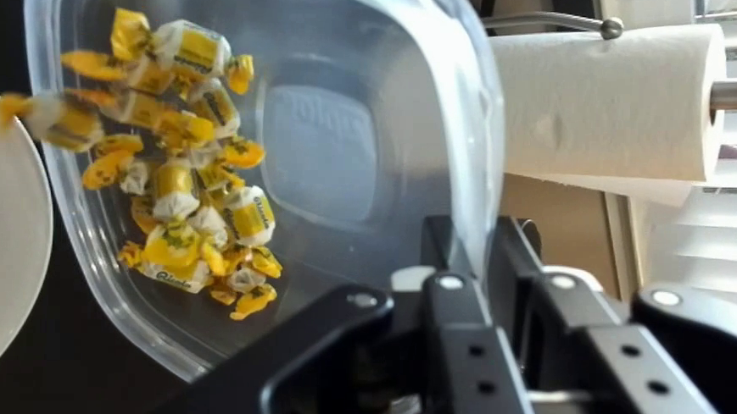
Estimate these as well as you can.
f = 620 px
Please report the distance between the lens and the spot at pixel (x=372, y=129). [centimeters] A rough figure will do. Just the number.
=> 19
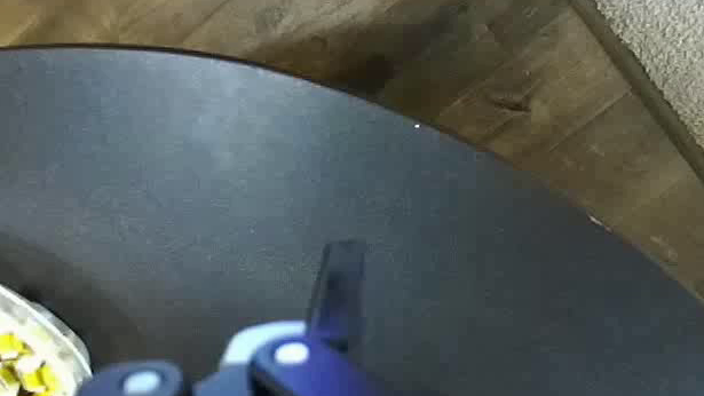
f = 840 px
Please report the distance between the lens and the spot at pixel (x=1, y=287). [centimeters] A rough figure will do. Just the number.
=> 47
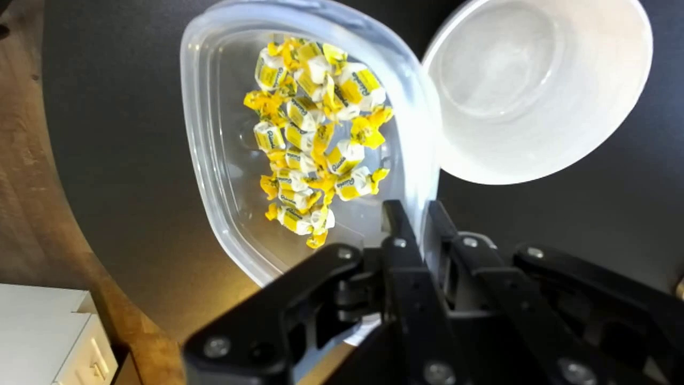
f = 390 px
Please report the distance between the lens and the spot at pixel (x=137, y=283). [centimeters] A rough figure will do. Just the number.
=> 53
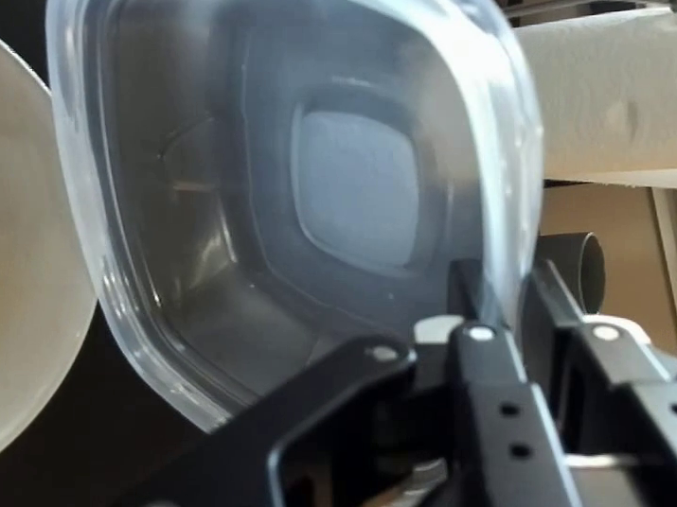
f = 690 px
Please report the distance between the lens and the bowl seen at (x=23, y=285). [centimeters] A rough figure will do. Just the number.
=> 29
